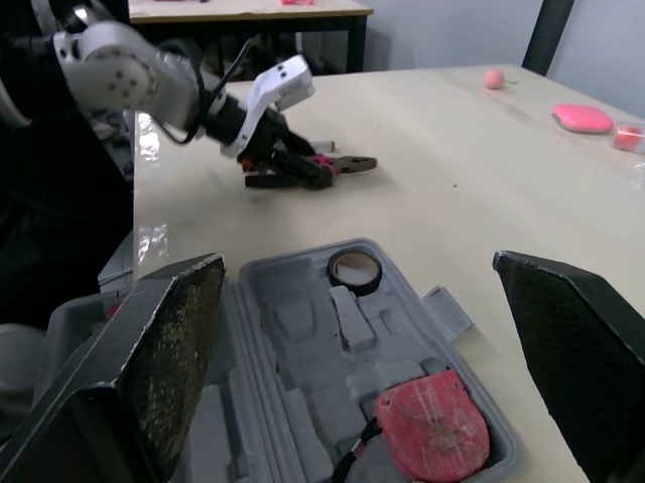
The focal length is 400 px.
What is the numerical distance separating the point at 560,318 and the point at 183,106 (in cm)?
33.9

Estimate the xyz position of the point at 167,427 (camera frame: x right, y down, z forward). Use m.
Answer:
(-0.026, 0.031, 0.065)

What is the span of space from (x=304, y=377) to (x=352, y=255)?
0.121 meters

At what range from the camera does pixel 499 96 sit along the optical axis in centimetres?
71.1

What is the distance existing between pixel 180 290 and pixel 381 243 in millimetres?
294

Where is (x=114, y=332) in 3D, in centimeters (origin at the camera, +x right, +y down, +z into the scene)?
(-3.2, 1.4, 6.1)

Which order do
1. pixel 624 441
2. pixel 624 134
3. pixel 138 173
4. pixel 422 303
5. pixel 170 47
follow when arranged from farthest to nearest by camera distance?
1. pixel 624 134
2. pixel 138 173
3. pixel 170 47
4. pixel 422 303
5. pixel 624 441

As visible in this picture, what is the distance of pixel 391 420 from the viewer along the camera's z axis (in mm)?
221

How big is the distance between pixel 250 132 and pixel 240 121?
13 mm

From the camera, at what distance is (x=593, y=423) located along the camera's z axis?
67mm

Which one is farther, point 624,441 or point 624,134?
point 624,134

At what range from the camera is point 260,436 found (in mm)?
210

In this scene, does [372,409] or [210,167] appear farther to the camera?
[210,167]

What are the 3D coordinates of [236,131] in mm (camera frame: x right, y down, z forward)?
(-79, -104, 363)

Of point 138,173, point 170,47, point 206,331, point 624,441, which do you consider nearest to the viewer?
point 624,441

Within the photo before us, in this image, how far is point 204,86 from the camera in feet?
1.118

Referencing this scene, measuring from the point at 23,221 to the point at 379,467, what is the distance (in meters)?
0.866

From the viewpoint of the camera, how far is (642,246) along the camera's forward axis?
373mm

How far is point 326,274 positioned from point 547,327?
248mm

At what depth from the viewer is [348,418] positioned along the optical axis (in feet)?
0.746

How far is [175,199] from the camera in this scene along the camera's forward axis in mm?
404

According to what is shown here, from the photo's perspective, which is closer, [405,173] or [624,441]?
[624,441]

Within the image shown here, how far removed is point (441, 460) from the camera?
0.667 feet
